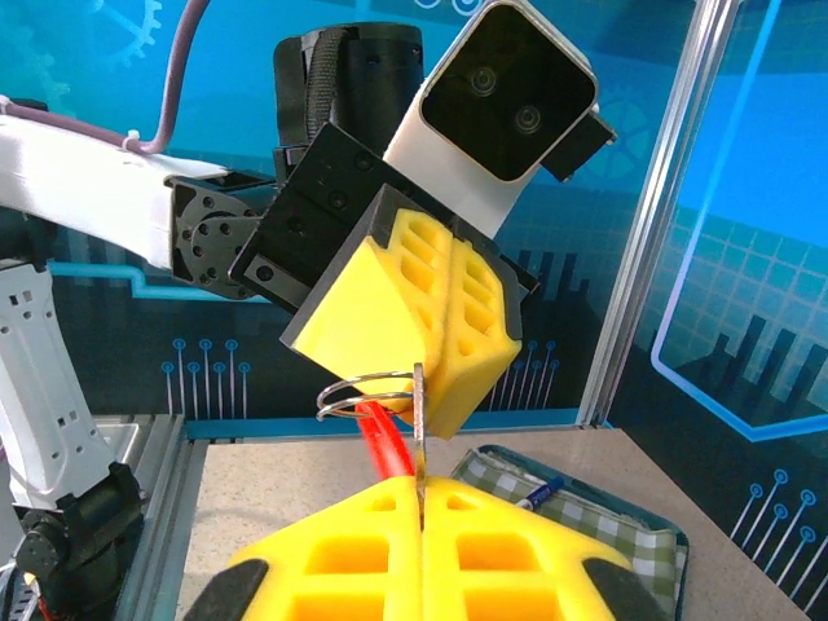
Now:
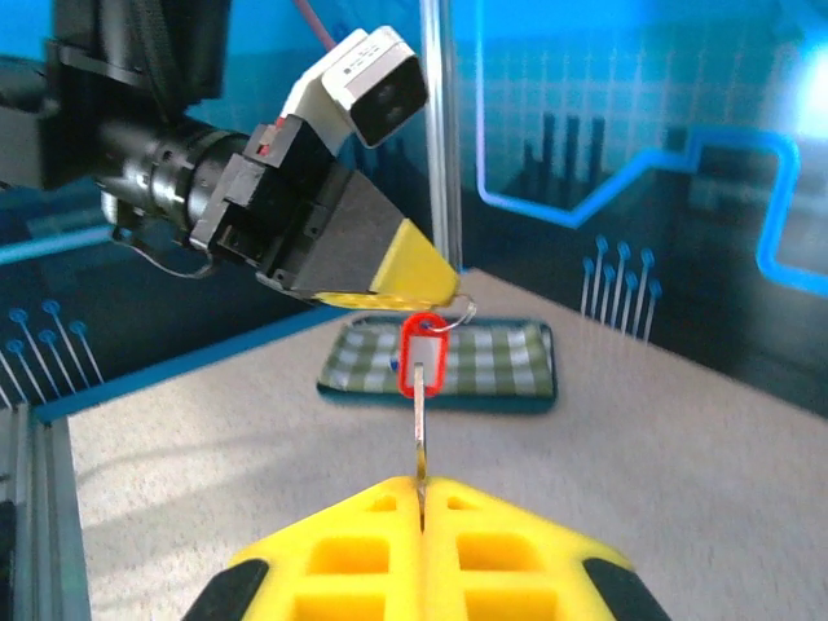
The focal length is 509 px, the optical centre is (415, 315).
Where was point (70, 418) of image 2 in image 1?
[210, 446]
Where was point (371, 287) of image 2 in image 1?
moved
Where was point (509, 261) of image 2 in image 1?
[661, 439]
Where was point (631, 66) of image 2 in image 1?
out of view
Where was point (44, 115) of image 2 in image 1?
moved
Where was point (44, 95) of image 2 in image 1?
moved
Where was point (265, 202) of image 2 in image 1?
moved
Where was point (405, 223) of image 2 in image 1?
moved
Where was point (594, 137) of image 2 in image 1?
[808, 363]
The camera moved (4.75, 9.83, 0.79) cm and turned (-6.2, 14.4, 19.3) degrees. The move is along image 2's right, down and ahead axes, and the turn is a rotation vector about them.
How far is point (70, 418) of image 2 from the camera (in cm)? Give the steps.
Same point in image 1: (210, 446)
Lens distortion: small
Corrected for the turn = (210, 446) rotated by (6.2, -14.4, -19.3) degrees = (108, 491)
Shift in y = 491 - 418 = 73 px
Pixels from centre = 491 - 315 = 176 px
Depth = (focal length × move down - pixels from centre × move ahead) / shift = (509 × 9.83 - 176 × 0.79) / 73 = (5003.47 - 139.04) / 73 = 4864.43 / 73 = 66.6 cm
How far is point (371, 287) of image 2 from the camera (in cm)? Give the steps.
Same point in image 1: it moved, so can't triangulate
Depth ≈ 21.3 cm
